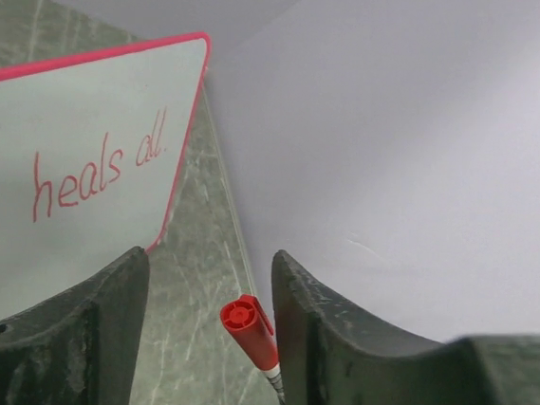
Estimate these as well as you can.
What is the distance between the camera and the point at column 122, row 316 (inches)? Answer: roughly 4.5 in
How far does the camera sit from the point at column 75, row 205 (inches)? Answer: roughly 13.3 in
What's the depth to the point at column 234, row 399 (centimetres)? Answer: roughly 63.0 cm
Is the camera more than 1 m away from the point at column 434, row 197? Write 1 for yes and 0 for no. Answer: 0
